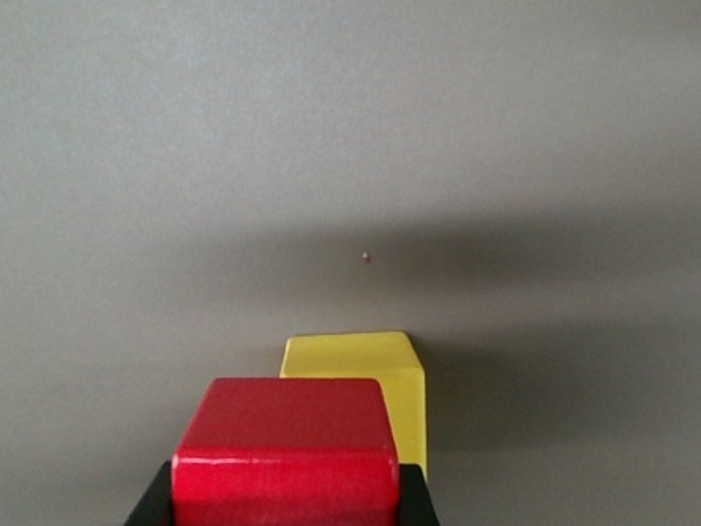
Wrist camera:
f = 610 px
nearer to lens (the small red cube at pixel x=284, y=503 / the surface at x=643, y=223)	the small red cube at pixel x=284, y=503
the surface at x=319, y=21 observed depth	223 millimetres
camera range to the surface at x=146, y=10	219 millimetres
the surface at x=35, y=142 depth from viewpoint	227 millimetres
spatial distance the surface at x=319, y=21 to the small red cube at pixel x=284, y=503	167 millimetres
